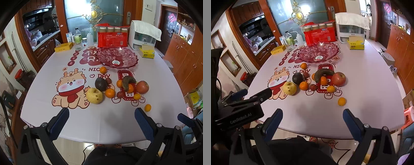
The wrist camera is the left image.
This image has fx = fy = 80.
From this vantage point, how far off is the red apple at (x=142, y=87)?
It's 334 mm away.

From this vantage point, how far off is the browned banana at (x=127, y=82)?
It's 344 mm away.

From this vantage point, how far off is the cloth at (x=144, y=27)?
It's 442 mm away.

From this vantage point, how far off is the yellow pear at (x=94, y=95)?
It's 304 mm away.

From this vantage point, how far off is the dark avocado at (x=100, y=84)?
It's 350 mm away.

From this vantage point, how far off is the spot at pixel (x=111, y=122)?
It's 294 mm away.

